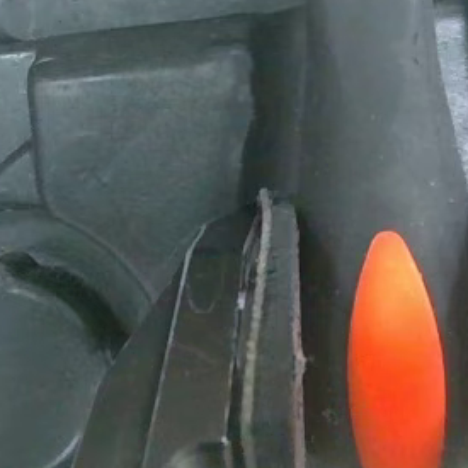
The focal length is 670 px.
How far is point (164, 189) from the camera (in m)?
0.106
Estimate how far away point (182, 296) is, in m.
0.071
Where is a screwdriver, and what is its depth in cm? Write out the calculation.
Pixel: (387, 216)
Opposite edges: (302, 136), (452, 130)
Size in pixels = √((452 - 302)² + (136 - 130)²) = 150 px
Physical size ≈ 1.9 cm
Depth = focal length · physical size / size in pixels = 670 · 1.9 / 150 = 8.5 cm
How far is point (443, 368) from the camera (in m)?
0.076
